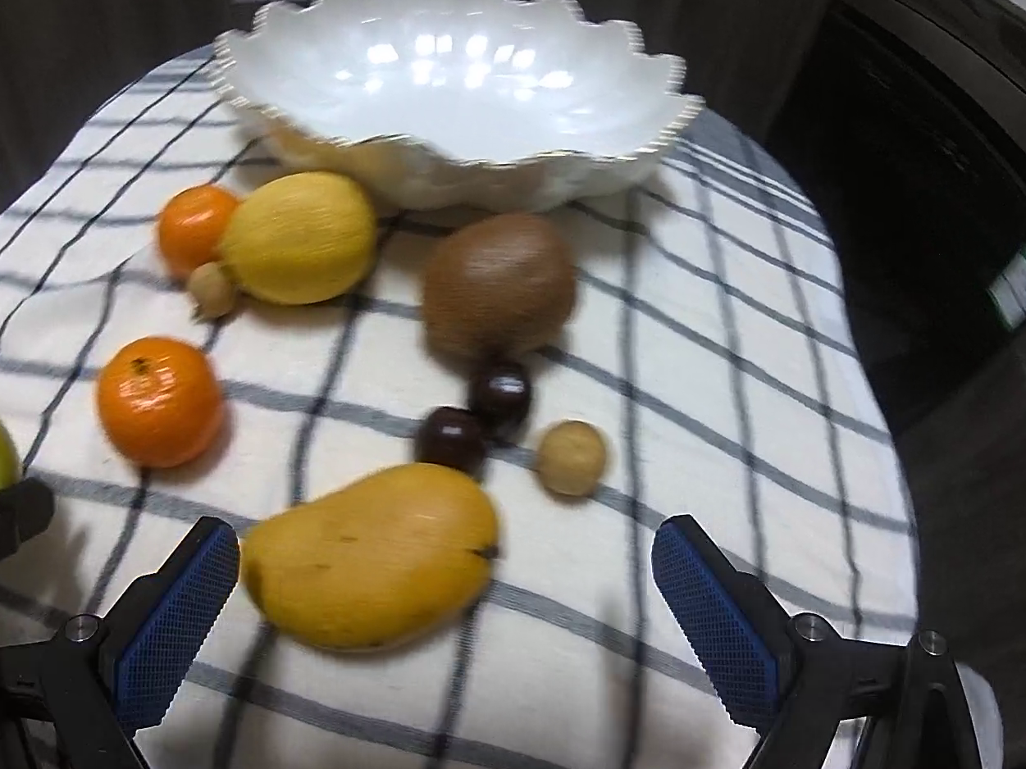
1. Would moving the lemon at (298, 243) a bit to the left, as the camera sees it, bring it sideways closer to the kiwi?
no
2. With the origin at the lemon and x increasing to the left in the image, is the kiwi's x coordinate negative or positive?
negative
